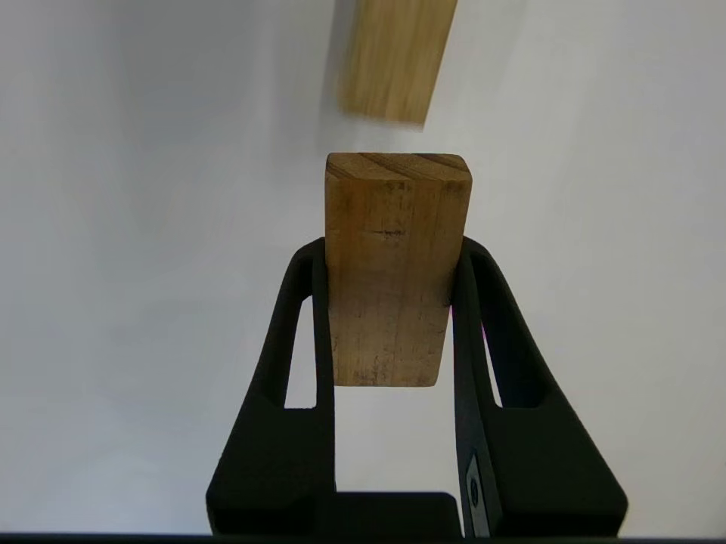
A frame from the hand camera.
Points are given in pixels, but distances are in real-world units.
| the point at <62, 104> / the point at <515, 98> distance | 21.2 cm |
| closer to camera (the point at <188, 502> vs the point at <234, 53>) | the point at <234, 53> |
| the point at <637, 445> z-depth | 40.1 cm |
| the point at <392, 471> range from camera | 37.3 cm |
| larger camera distance the point at <62, 104> or the point at <620, 146> | the point at <620, 146> |
| the point at <515, 98> camera range | 24.5 cm |
